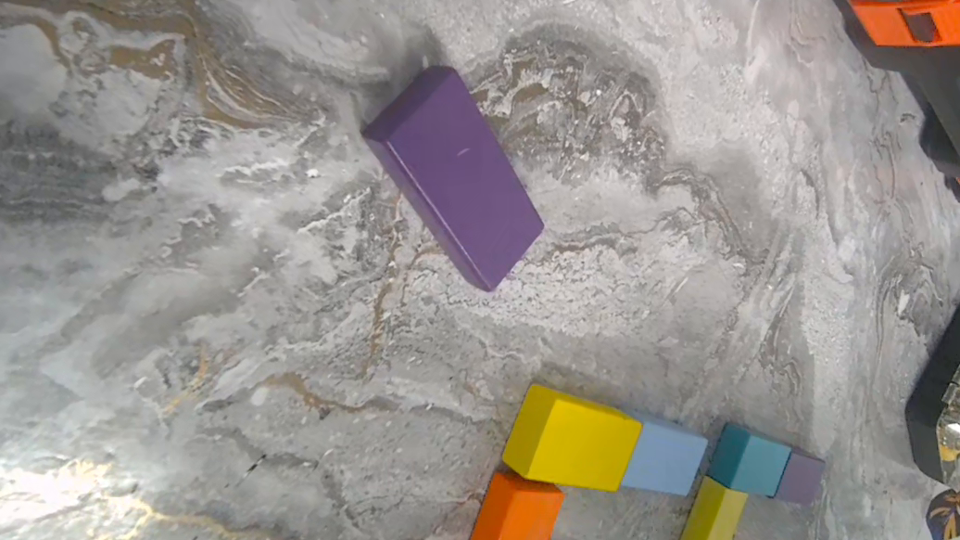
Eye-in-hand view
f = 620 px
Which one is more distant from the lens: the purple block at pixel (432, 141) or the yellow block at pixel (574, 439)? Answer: the yellow block
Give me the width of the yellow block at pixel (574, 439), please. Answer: 1.2 in
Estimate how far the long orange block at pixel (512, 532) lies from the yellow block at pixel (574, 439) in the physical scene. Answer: 1.5 in
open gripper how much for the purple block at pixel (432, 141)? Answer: 1.2 in
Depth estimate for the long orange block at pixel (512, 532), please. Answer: 9.0 in
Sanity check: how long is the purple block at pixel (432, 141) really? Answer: 2.4 in
